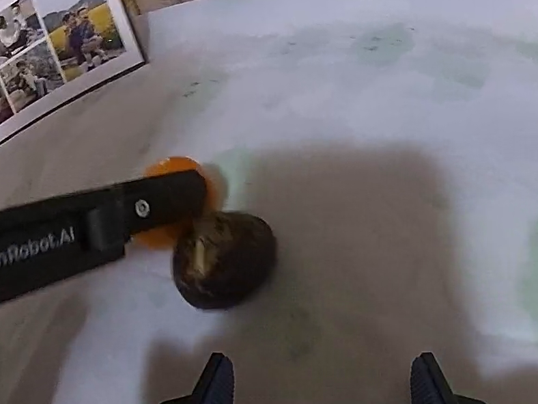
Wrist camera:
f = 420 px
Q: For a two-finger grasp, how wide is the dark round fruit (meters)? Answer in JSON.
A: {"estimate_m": 0.039}
